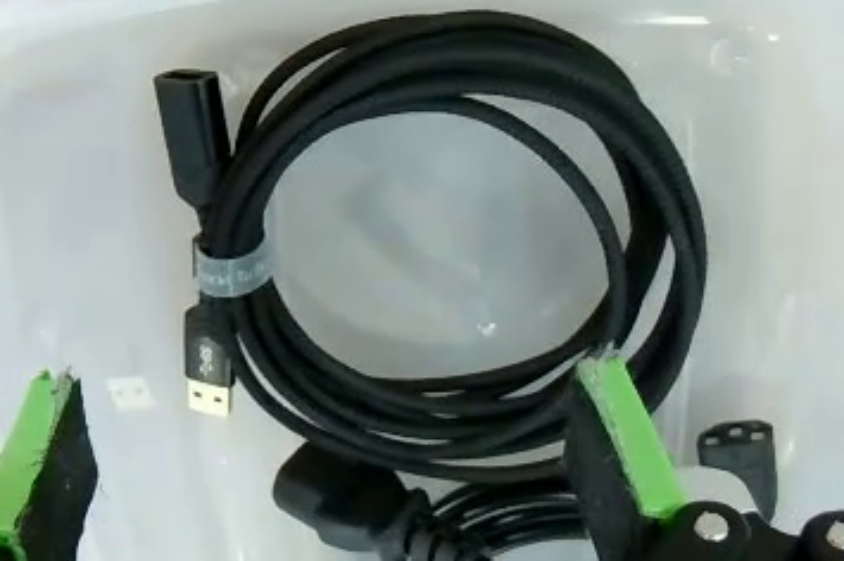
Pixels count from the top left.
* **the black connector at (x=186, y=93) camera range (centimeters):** 20.1
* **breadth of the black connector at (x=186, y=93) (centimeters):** 1.5
